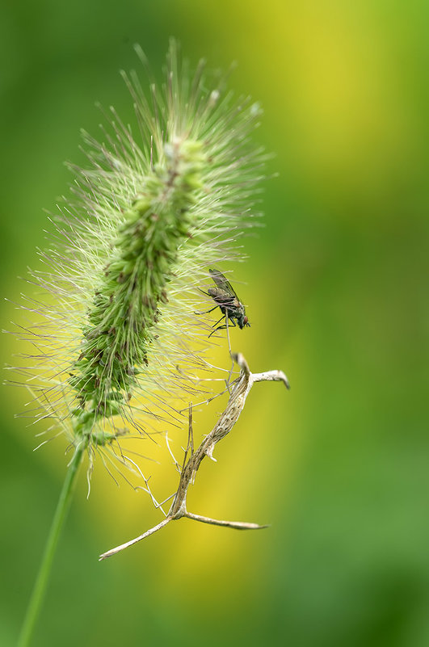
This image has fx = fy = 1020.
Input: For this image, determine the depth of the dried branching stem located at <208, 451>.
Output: It's roughly 9.8 centimeters from the lens.
